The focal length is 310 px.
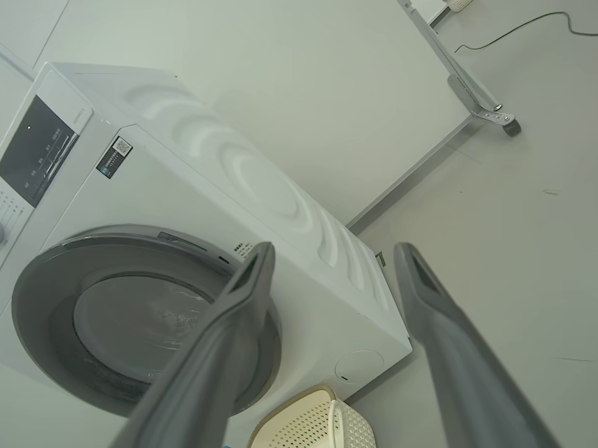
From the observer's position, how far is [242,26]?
89.2 cm

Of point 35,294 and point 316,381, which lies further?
point 316,381

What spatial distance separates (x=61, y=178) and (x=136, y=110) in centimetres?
15.0

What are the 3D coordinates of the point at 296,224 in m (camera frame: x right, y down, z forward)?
(-0.004, 0.002, 0.681)

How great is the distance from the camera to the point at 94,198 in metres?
0.48

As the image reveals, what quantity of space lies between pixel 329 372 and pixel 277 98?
778 mm

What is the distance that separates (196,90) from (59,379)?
2.608ft

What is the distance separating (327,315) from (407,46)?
2.663 ft

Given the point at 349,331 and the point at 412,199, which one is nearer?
the point at 349,331

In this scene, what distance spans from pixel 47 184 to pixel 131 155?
0.450 ft

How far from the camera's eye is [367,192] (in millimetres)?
1101

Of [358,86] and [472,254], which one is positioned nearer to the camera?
[472,254]

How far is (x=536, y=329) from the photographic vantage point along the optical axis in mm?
488

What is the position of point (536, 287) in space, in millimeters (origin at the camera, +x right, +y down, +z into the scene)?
(447, 119, 540)

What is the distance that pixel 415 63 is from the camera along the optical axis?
93.3 cm

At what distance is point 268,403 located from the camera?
2.227ft

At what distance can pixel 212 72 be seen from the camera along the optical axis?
0.94 m

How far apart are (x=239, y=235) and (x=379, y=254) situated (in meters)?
0.62

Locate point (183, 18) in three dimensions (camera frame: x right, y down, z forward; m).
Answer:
(-0.309, -0.552, 0.889)

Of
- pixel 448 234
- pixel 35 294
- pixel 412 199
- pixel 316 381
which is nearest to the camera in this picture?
pixel 35 294

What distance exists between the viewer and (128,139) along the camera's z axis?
17.71 inches

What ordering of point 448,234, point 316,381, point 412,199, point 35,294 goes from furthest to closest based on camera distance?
point 412,199 → point 448,234 → point 316,381 → point 35,294

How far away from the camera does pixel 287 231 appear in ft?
2.00
